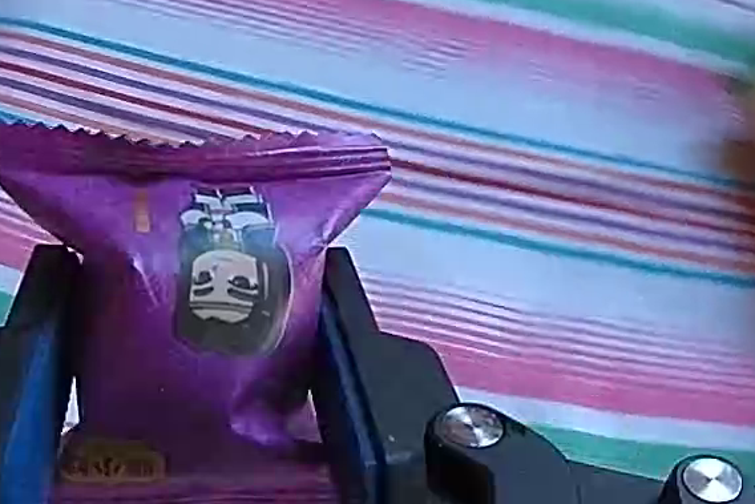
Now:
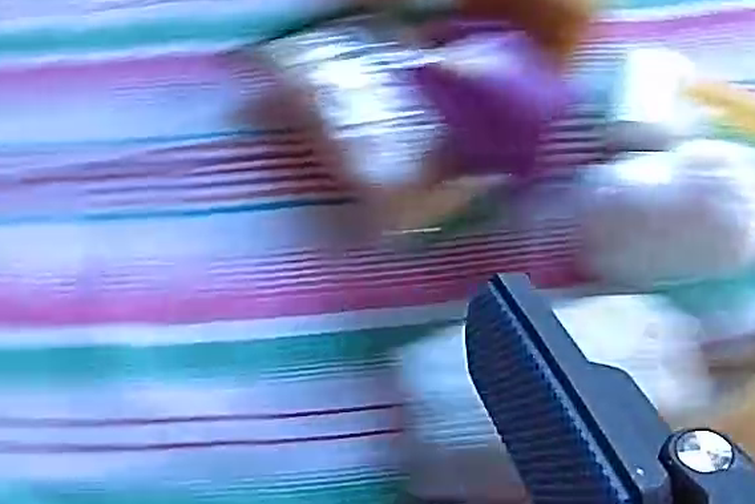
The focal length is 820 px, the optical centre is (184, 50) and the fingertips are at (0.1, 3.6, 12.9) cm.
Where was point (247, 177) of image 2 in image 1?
[726, 240]
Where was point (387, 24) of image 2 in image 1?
out of view
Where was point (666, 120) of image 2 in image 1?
out of view
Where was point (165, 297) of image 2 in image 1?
[627, 376]
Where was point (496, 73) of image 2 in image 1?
out of view
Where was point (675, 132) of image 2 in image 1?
out of view
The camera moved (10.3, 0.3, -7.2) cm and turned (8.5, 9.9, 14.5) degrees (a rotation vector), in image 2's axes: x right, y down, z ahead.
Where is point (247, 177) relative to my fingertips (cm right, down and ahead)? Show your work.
Match in image 1: (726, 240)
Lens distortion: too large to triangulate
Depth ≈ 27.2 cm
Right of the camera = (x − centre x) × depth / focal length = (247 − 184) × 27.2 / 820 = 2.1 cm
Down from the camera = (y − centre y) × depth / focal length = (177 − 50) × 27.2 / 820 = 4.2 cm
From the fingertips = (right, down, depth) − fingertips = (2.1, 4.2, 27.2) − (0.1, 3.6, 12.9) = (2.0, 0.6, 14.3) cm
Would closing now pinch that exact spot? no
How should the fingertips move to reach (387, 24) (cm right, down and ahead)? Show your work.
Match in image 1: out of view, so can't triangulate
Depth ≈ 28.7 cm
Right of the camera ≈ 7.3 cm
Down from the camera ≈ -0.9 cm
From the fingertips = (right, down, depth) − fingertips = (7.3, -0.9, 28.7) − (0.1, 3.6, 12.9) = (7.2, -4.5, 15.8) cm
Would closing now pinch that exact spot? no
